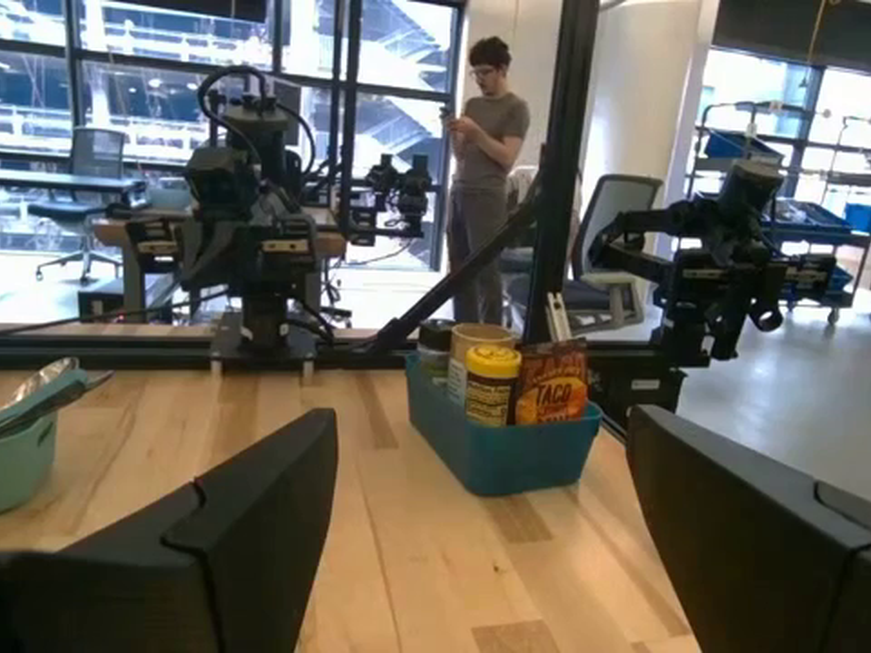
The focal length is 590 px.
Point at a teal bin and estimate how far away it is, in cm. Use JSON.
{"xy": [505, 459], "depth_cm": 47.1}
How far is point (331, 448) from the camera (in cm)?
9.7
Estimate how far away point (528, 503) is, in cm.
47.7
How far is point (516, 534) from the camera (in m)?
0.437
